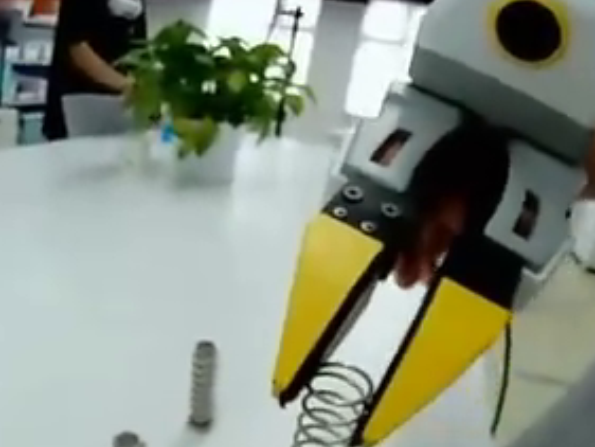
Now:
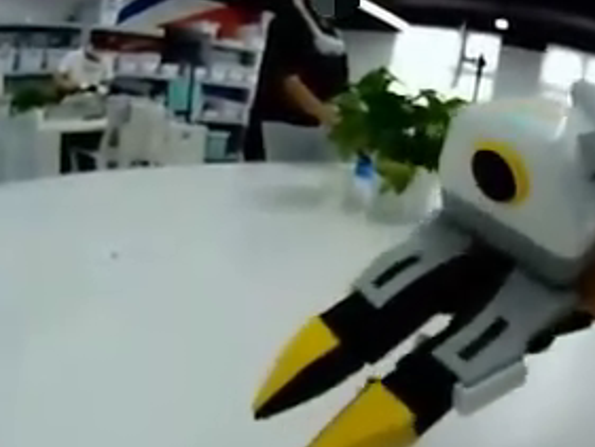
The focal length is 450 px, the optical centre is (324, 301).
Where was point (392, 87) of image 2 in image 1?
[191, 39]
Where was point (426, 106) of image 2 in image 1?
[228, 57]
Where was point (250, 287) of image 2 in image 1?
[18, 295]
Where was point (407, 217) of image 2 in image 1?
[212, 180]
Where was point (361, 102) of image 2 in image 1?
[155, 60]
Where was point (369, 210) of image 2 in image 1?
[171, 177]
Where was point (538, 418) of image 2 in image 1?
hidden
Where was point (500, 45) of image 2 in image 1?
out of view
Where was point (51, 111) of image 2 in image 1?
out of view
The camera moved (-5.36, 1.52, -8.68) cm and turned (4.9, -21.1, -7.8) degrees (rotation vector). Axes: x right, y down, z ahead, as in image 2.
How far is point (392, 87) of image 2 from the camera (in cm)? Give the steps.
Same point in image 1: (191, 39)
Lens distortion: too large to triangulate
Depth by eye ~ 91.5 cm
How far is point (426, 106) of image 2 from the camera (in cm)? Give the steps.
Same point in image 1: (228, 57)
Lens distortion: too large to triangulate
Depth by eye ~ 87.4 cm
